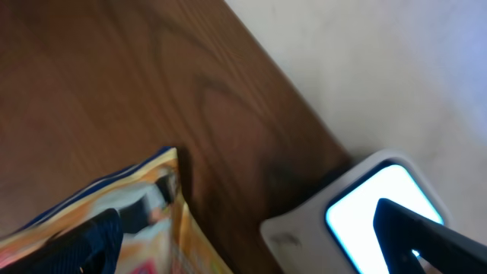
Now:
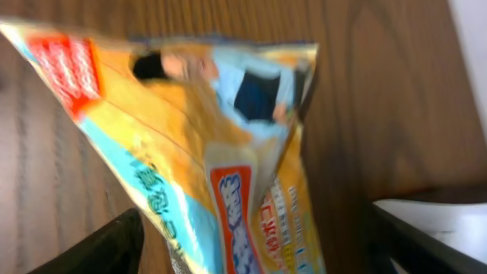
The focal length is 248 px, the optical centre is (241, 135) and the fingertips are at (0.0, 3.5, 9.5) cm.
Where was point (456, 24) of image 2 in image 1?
[275, 68]
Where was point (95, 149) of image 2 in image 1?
out of view
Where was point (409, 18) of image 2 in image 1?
[243, 79]
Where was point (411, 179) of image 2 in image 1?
[287, 189]
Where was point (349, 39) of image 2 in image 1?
[203, 117]
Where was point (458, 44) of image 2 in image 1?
[282, 80]
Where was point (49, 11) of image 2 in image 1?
out of view
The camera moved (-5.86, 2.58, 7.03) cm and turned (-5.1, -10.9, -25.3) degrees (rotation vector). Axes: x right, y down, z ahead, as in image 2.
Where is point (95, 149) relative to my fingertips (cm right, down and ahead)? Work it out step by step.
In image 1: out of view, so can't triangulate
Depth by eye ≈ 12.9 cm
Right of the camera = (x - centre x) * depth / focal length = (95 - 241) * 12.9 / 248 = -7.6 cm
Down from the camera = (y - centre y) * depth / focal length = (149 - 135) * 12.9 / 248 = 0.7 cm
From the fingertips = (right, down, depth) - fingertips = (-7.6, 0.7, 12.9) - (0.0, 3.5, 9.5) = (-7.6, -2.8, 3.4) cm
Is that point where the fingertips would close? no
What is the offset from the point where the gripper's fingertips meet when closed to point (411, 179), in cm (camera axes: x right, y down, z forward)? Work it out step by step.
In image 1: (287, 189)
Lens distortion: small
Without the rotation = (287, 189) rotated by (5.1, 10.9, 25.3) degrees = (311, 194)
Parallax in x = 311 - 411 = -100 px
Pixels from centre = 311 - 241 = 70 px
Depth = (focal length * move right - pixels from centre * move ahead) / parallax = (248 * (-5.86) - 70 * 7.03) / (-100) = (-1453.28 - 492.1) / (-100) = -1945.38 / (-100) = 19.5 cm
Right of the camera ≈ 13.6 cm
Down from the camera ≈ 3.4 cm
From the fingertips = (right, down, depth) - fingertips = (13.6, 3.4, 19.5) - (0.0, 3.5, 9.5) = (13.6, -0.1, 10.0) cm
Is that point where the fingertips would close? no
